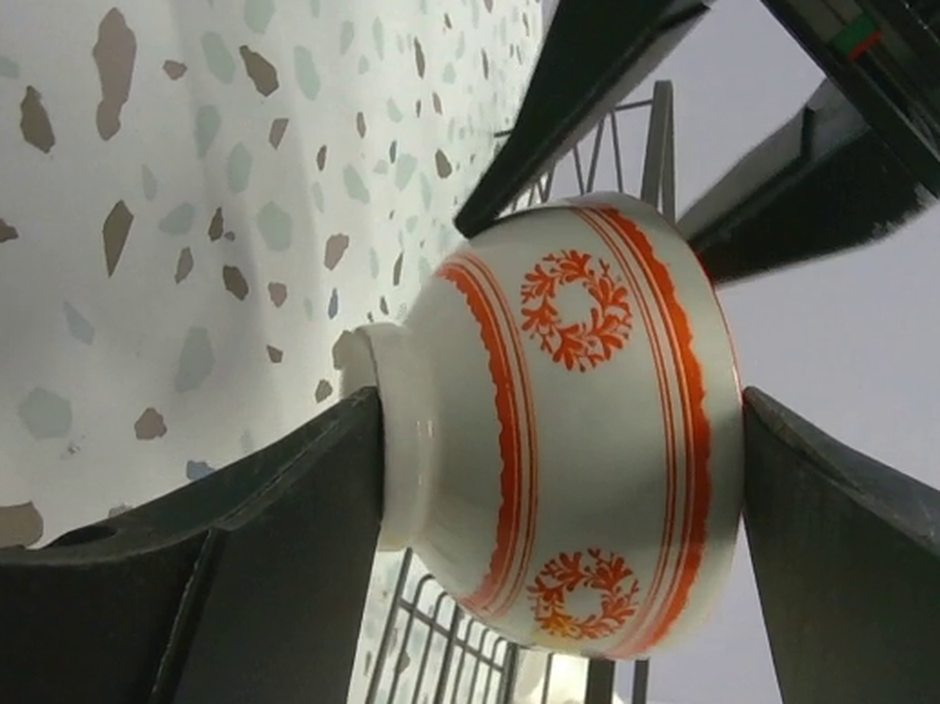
the dish rack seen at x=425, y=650 sideways correction - left by 2.8 inches
fingertips to the dish rack along approach axis - 0.8 inches
the bowl seen at x=558, y=372 separation from fingertips - 1.0 inches
